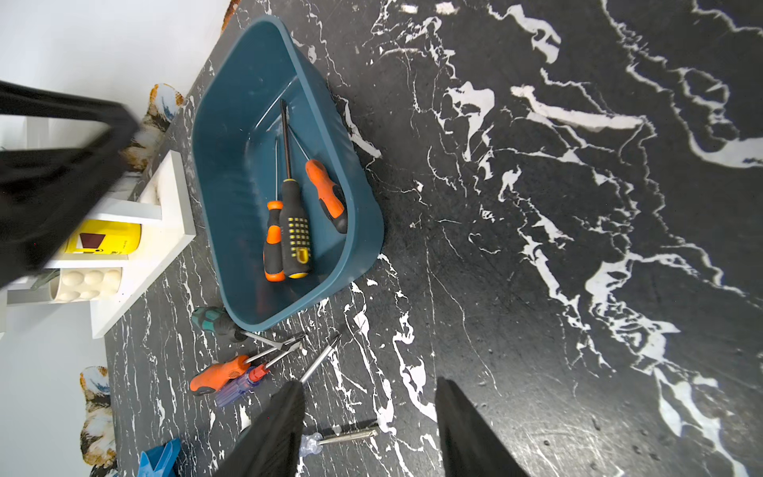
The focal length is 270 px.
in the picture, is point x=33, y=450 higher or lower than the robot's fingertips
Lower.
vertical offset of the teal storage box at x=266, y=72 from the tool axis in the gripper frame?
4.4 inches up.
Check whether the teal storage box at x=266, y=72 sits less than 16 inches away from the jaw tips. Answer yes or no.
Yes.
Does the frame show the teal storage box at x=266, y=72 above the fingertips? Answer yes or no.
Yes.
